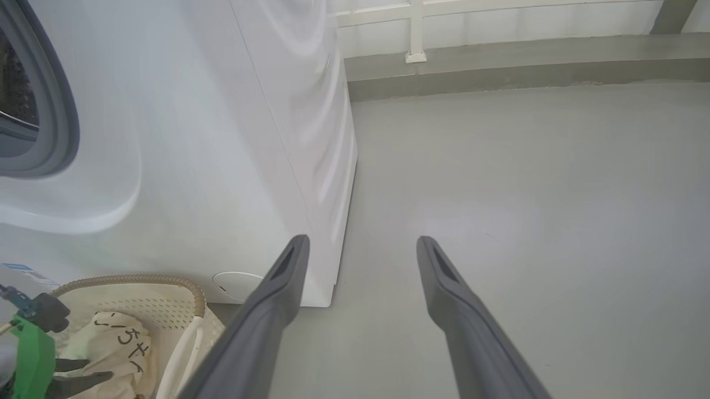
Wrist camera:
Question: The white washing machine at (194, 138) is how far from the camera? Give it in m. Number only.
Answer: 0.218

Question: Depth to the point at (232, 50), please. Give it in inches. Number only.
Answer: 7.6

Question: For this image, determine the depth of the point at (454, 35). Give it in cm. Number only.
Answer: 93.7

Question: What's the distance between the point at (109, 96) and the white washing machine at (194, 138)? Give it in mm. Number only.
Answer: 79

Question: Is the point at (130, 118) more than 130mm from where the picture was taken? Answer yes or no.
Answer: yes

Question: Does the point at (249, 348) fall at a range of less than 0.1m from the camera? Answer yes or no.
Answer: yes

